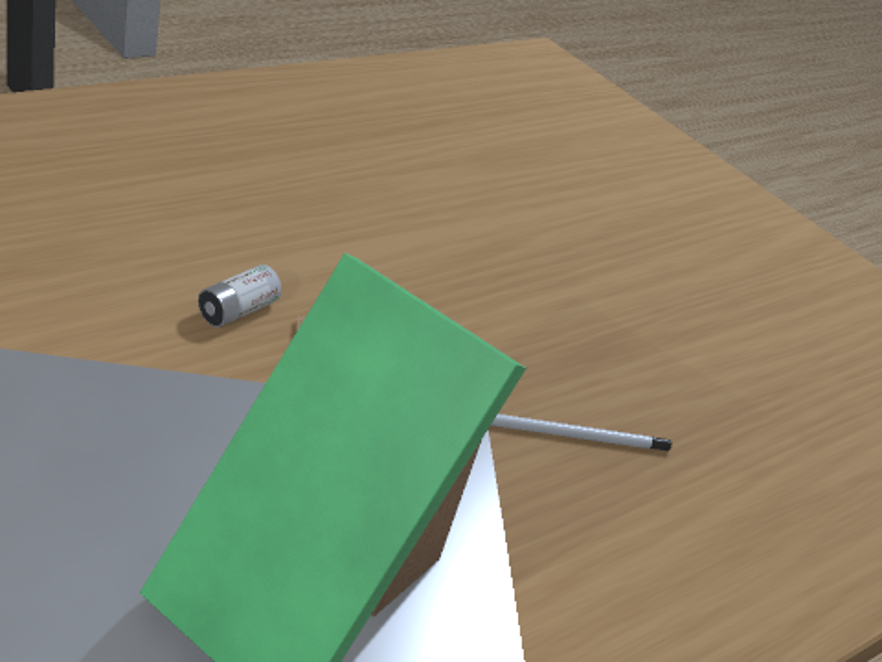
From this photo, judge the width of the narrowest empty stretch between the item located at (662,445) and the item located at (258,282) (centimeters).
approx. 15 centimeters
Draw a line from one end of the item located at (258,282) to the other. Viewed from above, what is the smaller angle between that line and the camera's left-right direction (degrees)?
approx. 50 degrees
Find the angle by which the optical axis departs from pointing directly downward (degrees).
approx. 54 degrees
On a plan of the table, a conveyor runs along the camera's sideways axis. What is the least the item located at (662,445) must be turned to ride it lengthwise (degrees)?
approx. 3 degrees
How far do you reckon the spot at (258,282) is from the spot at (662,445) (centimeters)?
approx. 28 centimeters
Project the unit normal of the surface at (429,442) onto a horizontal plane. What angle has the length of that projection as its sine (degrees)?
approx. 55 degrees
